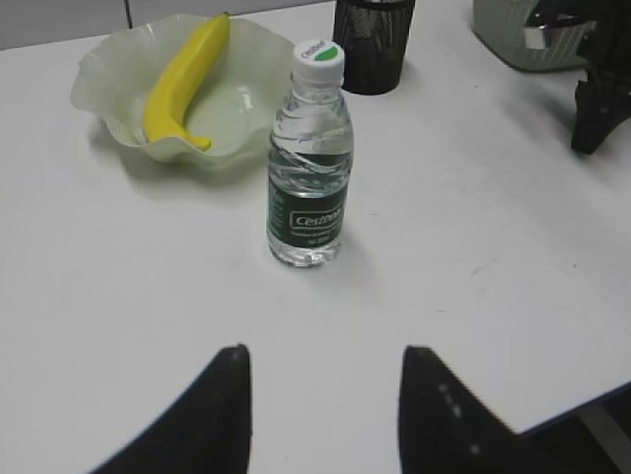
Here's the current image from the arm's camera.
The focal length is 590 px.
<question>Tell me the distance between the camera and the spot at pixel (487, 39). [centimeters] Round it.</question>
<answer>about 70 centimeters</answer>
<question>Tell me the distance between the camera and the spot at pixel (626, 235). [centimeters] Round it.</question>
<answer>about 51 centimeters</answer>
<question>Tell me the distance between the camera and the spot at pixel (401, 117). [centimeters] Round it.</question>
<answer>about 60 centimeters</answer>
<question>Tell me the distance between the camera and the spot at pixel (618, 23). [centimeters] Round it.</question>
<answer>about 48 centimeters</answer>
